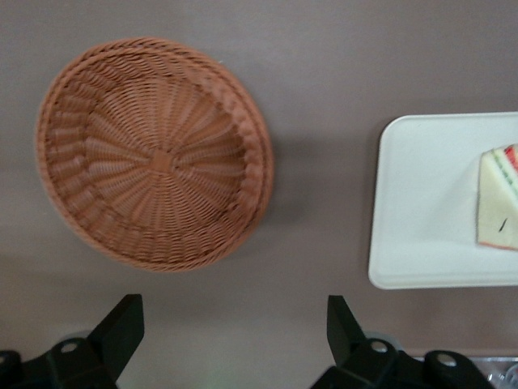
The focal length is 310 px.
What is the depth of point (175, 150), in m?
0.421
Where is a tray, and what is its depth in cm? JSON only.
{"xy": [421, 203], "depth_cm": 45.7}
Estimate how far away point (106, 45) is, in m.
0.338
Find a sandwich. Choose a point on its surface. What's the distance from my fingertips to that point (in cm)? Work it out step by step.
Where the fingertips would meet: at (237, 299), depth ≈ 16.3 cm
Sandwich: at (498, 198), depth ≈ 42.0 cm
Forward = object depth - fingertip depth = 42.0 - 16.3 = 25.7 cm
Right of the fingertips ≈ 33.1 cm
Down from the fingertips ≈ -5.2 cm
Distance = sqrt(forward^2 + right^2 + down^2) = sqrt(25.7^2 + 33.1^2 + (-5.2)^2) = 42.2 cm
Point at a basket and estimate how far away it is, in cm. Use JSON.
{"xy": [154, 155], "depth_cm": 42.3}
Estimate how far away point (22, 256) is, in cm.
49.4
